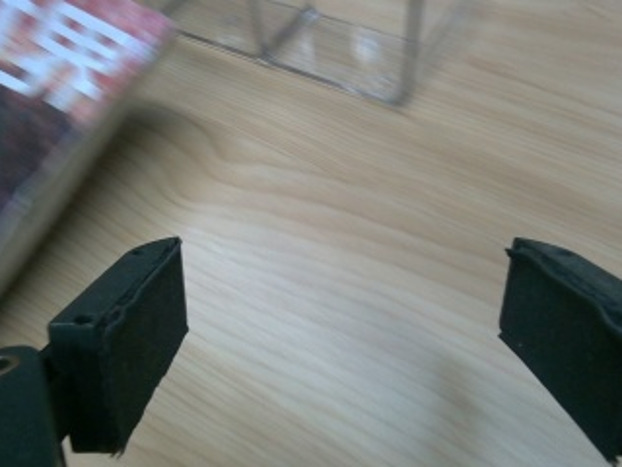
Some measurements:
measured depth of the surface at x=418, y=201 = 16.8 centimetres
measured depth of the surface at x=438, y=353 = 13.9 centimetres
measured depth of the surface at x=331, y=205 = 17.1 centimetres
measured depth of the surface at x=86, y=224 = 17.9 centimetres
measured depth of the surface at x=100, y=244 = 17.3 centimetres
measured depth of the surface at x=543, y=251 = 8.4 centimetres
